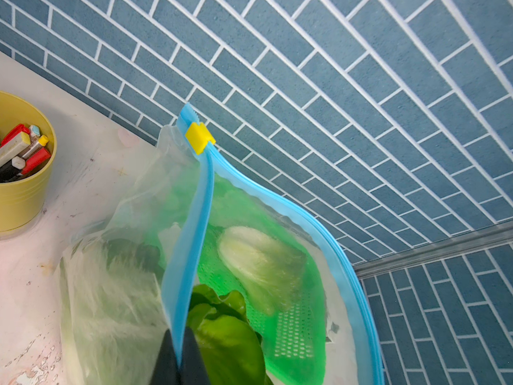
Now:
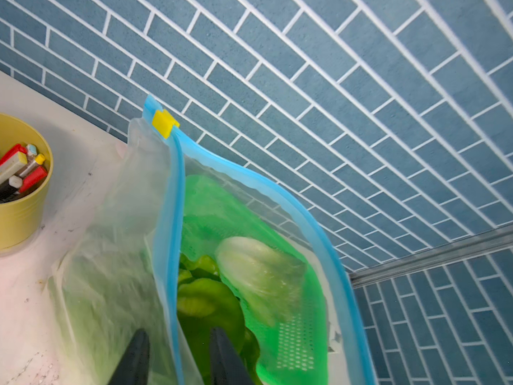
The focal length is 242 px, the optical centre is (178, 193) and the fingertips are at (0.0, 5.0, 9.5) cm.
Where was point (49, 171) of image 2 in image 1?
[53, 153]
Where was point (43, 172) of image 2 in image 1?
[47, 154]
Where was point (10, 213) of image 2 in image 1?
[13, 194]
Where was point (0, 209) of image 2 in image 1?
[2, 189]
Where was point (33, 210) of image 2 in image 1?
[35, 192]
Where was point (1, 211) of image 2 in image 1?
[4, 191]
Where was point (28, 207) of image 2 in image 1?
[30, 188]
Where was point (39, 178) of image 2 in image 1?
[42, 160]
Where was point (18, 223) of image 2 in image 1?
[20, 205]
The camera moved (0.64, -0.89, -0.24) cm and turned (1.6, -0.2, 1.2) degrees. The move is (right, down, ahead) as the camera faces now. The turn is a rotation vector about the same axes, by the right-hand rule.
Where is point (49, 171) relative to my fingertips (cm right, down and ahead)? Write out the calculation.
In image 1: (53, 153)
Lens distortion: small
With the camera's turn undone = (53, 153) rotated by (-1.6, 0.2, -1.2) degrees = (54, 163)
Parallax in y = 163 - 171 = -8 px, too small to triangulate
Depth by eye: about 27.6 cm
Right of the camera = (x - centre x) * depth / focal length = (49 - 178) * 27.6 / 242 = -14.7 cm
Down from the camera = (y - centre y) * depth / focal length = (171 - 193) * 27.6 / 242 = -2.5 cm
Offset = (right, down, depth) - fingertips = (-14.7, -2.5, 27.6) - (0.0, 5.0, 9.5) = (-14.7, -7.5, 18.1) cm
Is that point where the fingertips would close? no
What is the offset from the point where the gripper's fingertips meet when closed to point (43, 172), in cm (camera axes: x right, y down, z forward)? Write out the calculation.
In image 1: (47, 154)
Lens distortion: small
With the camera's turn undone = (47, 154) rotated by (-1.6, 0.2, -1.2) degrees = (48, 164)
Parallax in y = 164 - 172 = -8 px, too small to triangulate
Depth by eye: about 29.0 cm
Right of the camera = (x - centre x) * depth / focal length = (43 - 178) * 29.0 / 242 = -16.2 cm
Down from the camera = (y - centre y) * depth / focal length = (172 - 193) * 29.0 / 242 = -2.5 cm
Offset = (right, down, depth) - fingertips = (-16.2, -2.5, 29.0) - (0.0, 5.0, 9.5) = (-16.2, -7.5, 19.5) cm
Is that point where the fingertips would close? no
